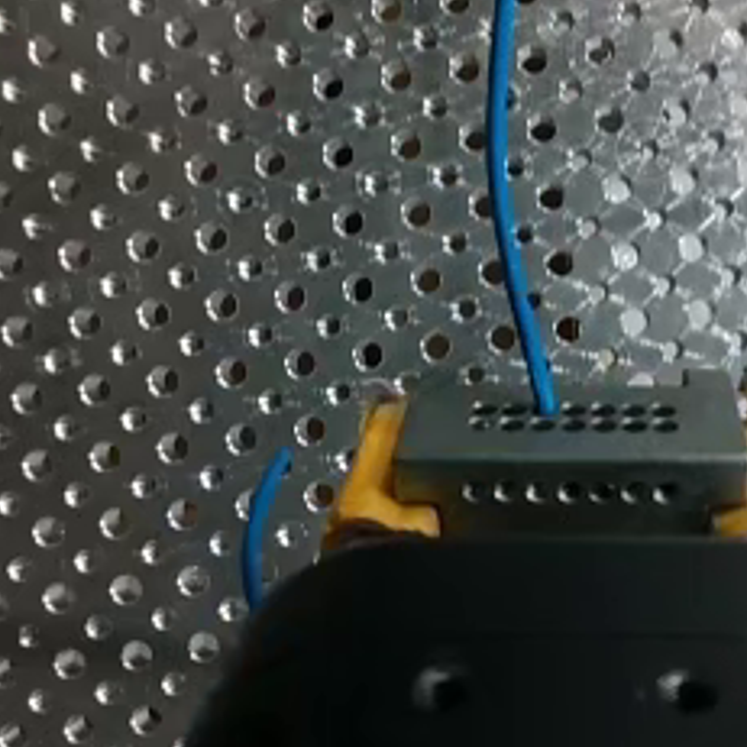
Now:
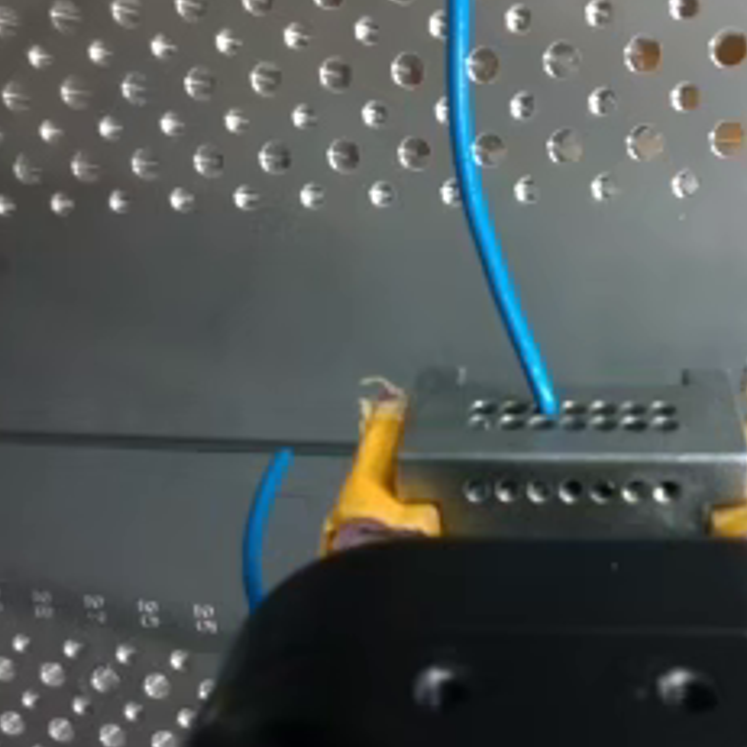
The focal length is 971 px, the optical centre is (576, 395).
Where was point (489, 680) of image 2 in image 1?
on the gripper
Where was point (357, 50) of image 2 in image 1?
out of view
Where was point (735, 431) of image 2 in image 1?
moved
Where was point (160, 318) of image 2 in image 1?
out of view
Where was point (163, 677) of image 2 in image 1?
out of view
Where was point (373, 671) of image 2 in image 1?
on the gripper
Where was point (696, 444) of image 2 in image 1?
moved
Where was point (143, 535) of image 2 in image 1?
out of view
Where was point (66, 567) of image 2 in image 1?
out of view
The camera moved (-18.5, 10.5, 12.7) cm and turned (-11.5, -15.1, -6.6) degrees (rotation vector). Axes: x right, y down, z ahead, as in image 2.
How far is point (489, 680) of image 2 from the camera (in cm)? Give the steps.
Same point in image 1: it moves with the camera, so can't triangulate
Depth ~ 7.5 cm
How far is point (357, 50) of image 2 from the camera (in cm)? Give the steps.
Same point in image 1: out of view, so can't triangulate
Depth ~ 27.0 cm
